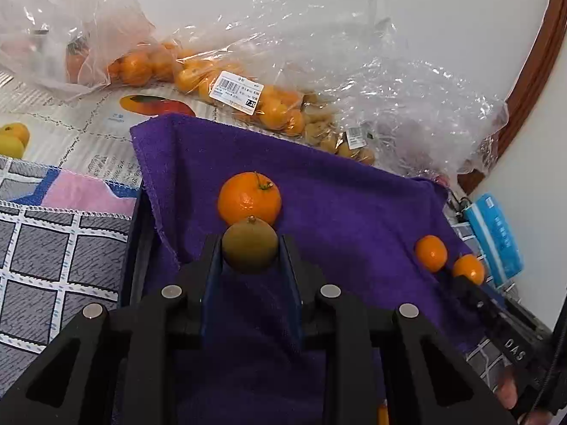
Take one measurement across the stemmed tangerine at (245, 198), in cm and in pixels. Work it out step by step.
Real size ≈ 4.1 cm
Edge pixels: (218, 198), (280, 198)
Size in pixels = 280 - 218 = 62 px
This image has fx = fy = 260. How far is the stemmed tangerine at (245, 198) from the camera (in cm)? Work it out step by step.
Distance = focal length * real size / size in pixels = 260 * 4.1 / 62 = 17.2 cm
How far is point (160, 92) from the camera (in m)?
0.28
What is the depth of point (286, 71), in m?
0.30
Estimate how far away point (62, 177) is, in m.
0.15
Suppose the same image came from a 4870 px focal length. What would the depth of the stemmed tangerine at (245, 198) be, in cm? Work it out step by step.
Distance = focal length * real size / size in pixels = 4870 * 4.1 / 62 = 322.0 cm
